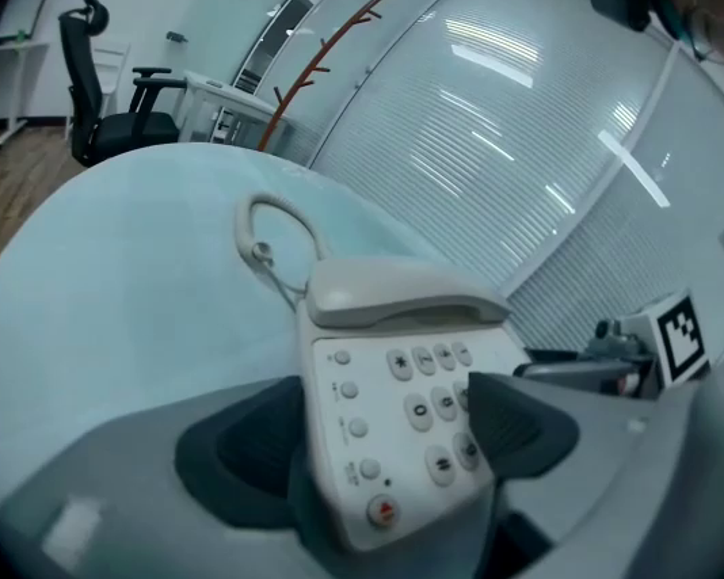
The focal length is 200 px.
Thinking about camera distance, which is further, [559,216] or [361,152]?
[361,152]

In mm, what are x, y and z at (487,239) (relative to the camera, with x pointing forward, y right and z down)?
(609, 426, -169)

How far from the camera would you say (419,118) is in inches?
24.80

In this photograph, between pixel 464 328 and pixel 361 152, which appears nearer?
pixel 464 328

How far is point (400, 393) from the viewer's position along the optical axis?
0.084 meters

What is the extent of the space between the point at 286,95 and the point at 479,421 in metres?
1.073

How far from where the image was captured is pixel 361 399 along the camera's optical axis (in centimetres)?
8.1

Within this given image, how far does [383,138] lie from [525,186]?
1.915 feet

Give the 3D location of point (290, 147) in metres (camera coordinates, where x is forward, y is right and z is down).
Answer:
(0.997, -0.422, -0.815)

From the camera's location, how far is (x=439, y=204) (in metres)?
0.670

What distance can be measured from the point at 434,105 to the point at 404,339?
36.22 inches

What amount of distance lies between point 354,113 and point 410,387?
43.35 inches

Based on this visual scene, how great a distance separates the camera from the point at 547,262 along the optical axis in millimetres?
512

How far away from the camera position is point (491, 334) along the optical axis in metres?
0.116

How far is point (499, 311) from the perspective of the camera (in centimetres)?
11.5

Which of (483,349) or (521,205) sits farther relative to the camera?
(521,205)

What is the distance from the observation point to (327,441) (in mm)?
68
